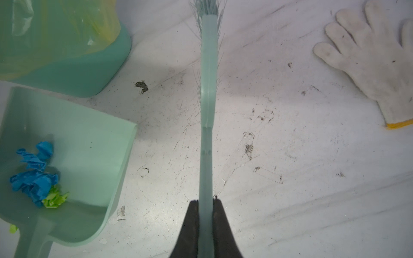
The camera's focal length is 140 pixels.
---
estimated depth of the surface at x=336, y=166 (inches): 9.9
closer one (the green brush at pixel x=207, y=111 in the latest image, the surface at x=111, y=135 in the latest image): green brush at pixel x=207, y=111 in the latest image
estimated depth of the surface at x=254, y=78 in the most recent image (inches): 11.2
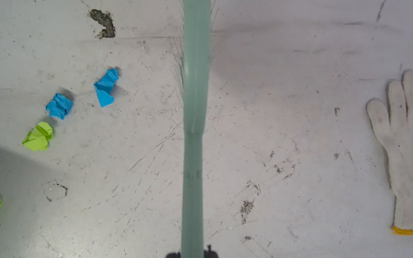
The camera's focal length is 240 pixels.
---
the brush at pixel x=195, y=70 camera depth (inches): 3.6
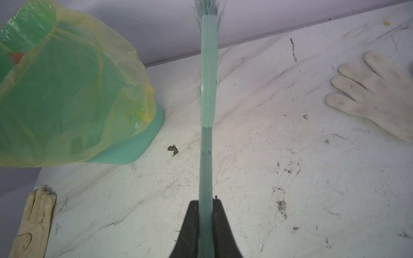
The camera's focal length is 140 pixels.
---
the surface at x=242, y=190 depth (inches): 11.3
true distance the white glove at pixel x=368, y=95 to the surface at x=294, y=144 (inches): 6.0
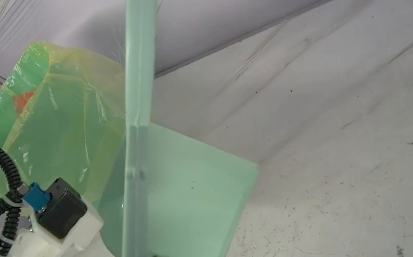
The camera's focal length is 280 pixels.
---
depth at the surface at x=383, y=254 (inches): 12.1
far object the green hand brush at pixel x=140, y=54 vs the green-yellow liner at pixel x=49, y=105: green-yellow liner
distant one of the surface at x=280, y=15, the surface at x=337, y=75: surface at x=280, y=15
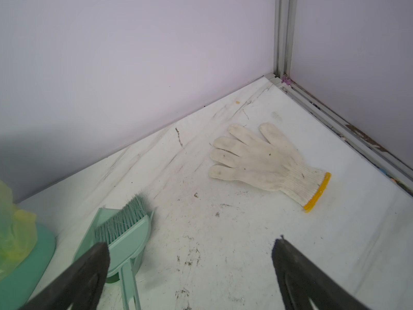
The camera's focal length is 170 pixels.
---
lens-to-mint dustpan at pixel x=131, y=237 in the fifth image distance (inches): 12.2
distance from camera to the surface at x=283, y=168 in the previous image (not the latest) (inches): 15.2
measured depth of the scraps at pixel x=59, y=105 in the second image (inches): 8.8
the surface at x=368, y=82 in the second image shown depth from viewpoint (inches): 13.4
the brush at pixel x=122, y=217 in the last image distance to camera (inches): 13.6
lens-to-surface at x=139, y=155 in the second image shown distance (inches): 10.1
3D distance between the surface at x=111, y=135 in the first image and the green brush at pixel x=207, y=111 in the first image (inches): 4.7
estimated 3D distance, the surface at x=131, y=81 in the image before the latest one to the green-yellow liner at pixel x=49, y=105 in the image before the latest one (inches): 9.7
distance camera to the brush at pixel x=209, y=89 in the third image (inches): 3.7
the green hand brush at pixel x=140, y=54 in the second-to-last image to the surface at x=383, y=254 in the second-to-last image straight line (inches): 12.1
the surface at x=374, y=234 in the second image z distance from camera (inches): 13.9
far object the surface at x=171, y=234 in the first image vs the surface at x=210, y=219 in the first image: surface at x=171, y=234 in the first image
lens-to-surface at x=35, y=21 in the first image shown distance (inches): 6.3
